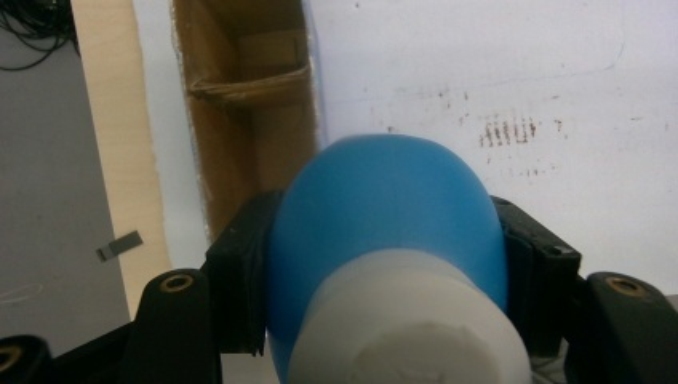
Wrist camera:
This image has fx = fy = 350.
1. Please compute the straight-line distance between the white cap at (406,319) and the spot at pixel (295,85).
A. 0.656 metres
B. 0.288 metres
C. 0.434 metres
B. 0.288 metres
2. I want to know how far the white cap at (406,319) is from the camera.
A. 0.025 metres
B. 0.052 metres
B. 0.052 metres
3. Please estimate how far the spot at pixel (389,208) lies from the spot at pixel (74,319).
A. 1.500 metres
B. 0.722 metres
A. 1.500 metres
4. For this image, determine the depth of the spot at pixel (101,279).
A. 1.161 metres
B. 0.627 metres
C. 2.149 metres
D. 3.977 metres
A. 1.161 metres
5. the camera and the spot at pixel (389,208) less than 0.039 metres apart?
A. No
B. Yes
A. No
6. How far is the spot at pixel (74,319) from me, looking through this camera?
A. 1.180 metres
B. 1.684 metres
A. 1.180 metres
